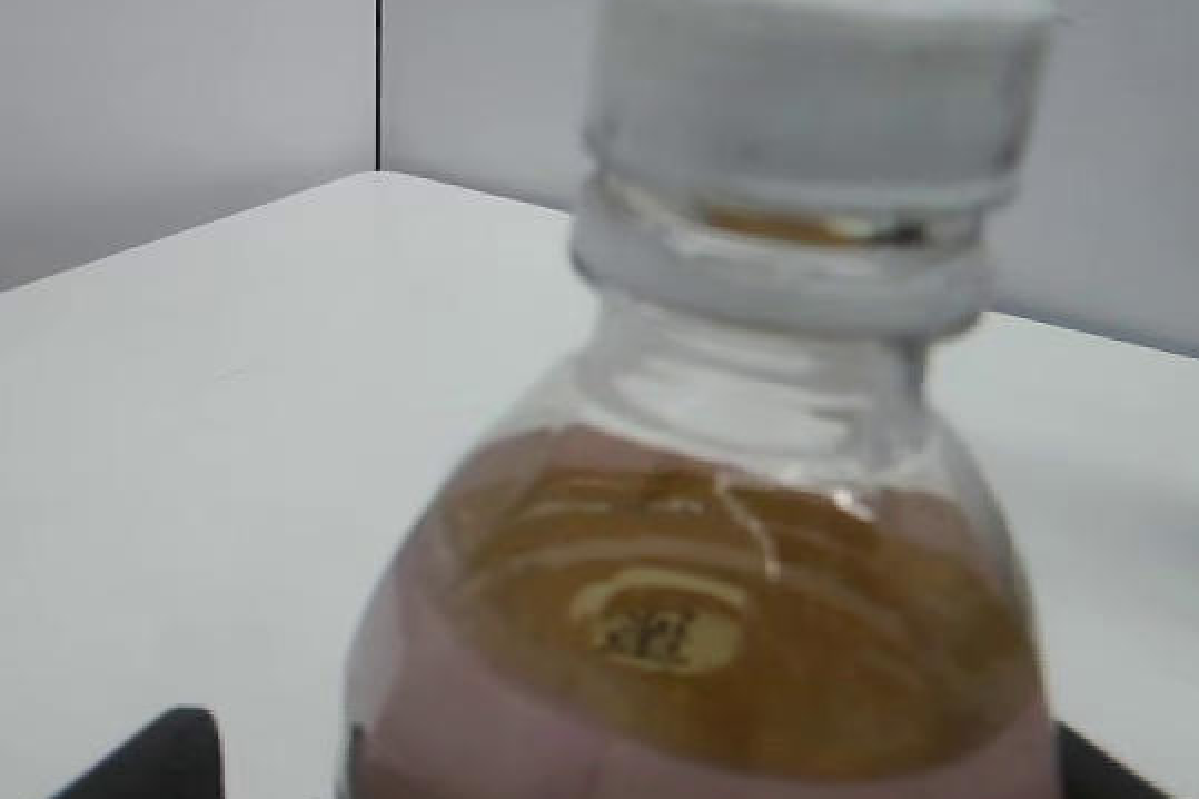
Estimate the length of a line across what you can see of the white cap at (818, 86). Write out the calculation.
Physical span ~ 24.1 cm
Opposite edges: (596, 64), (1032, 109)
Span in the image = sqrt((1032 - 596)**2 + (109 - 64)**2) = 438 px
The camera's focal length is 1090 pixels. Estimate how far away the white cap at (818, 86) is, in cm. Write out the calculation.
Depth = focal length * physical span / span in the image = 1090 * 24.1 / 438 = 60.0 cm
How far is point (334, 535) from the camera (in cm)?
36.0
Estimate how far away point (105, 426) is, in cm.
40.6
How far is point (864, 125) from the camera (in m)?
0.598
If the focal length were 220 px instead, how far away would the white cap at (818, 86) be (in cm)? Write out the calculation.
Depth = focal length * physical span / span in the image = 220 * 24.1 / 438 = 12.1 cm
